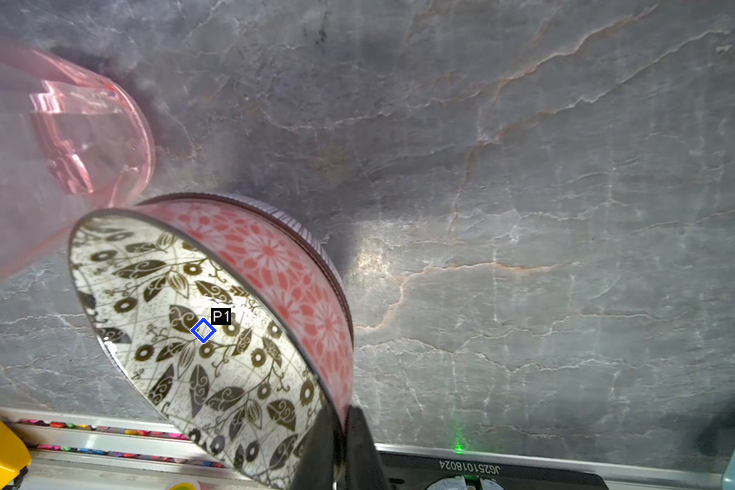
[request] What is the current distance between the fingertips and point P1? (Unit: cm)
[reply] 9.0
